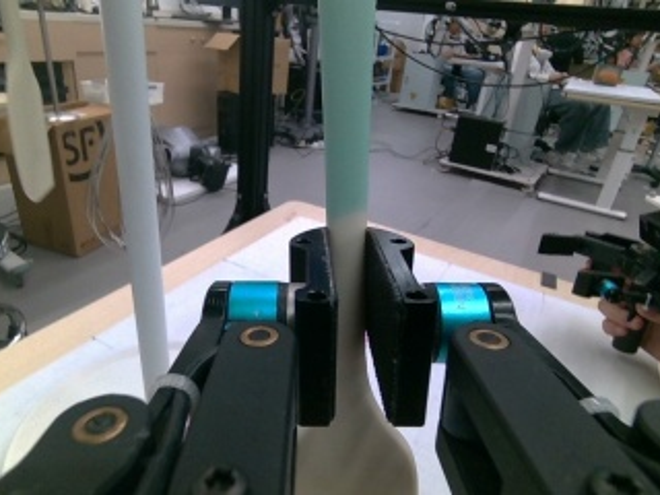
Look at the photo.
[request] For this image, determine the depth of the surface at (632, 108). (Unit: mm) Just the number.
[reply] 2558
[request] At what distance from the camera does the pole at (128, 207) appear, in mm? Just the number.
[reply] 237
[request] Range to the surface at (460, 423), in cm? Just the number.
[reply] 7
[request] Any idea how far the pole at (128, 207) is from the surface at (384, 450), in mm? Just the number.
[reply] 191
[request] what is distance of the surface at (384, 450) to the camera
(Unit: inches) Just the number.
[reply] 4
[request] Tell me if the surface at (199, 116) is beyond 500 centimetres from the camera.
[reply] No.
